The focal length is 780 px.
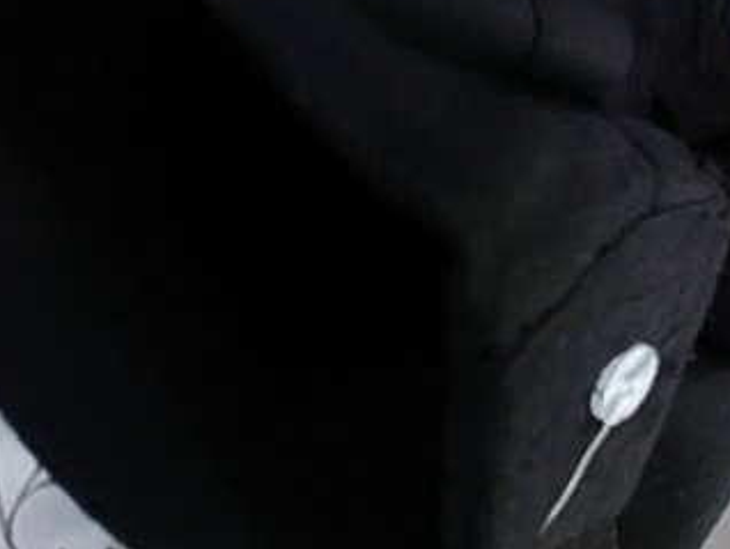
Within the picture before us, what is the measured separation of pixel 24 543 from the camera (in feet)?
0.405

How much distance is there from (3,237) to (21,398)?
26 millimetres

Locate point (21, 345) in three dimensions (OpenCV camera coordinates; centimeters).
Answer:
(-5.0, 1.1, 10.7)

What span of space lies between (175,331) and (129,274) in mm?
12

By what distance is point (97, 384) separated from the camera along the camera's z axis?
114mm

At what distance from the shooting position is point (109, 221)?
0.110m

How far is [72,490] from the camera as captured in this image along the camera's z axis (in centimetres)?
12.1

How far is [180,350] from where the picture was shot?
11.9 centimetres

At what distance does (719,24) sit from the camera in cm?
22.4

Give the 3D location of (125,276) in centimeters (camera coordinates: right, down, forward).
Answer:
(-3.6, 0.0, 11.2)

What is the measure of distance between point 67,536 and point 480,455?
9.1 centimetres

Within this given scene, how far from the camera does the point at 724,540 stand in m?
0.543

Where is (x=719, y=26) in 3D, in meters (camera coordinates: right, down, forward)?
(0.112, -0.079, 0.223)

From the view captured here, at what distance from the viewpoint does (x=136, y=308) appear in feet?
0.375

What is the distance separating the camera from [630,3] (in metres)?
0.176
